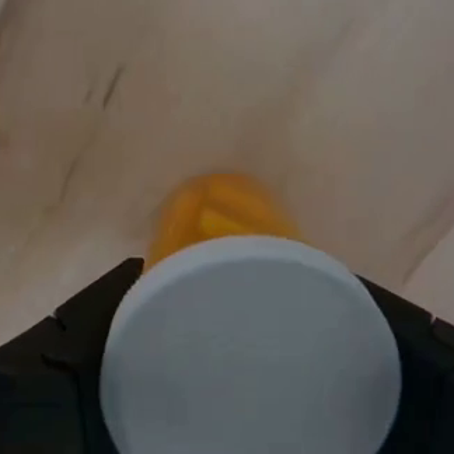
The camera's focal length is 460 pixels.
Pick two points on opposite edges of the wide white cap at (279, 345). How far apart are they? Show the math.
True size ≈ 4.0 cm
Endpoints: (107, 345), (395, 345)
Size in the image = 395 - 107 = 288 px
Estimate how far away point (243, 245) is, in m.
0.055
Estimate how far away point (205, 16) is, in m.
0.101
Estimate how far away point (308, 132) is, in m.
0.112
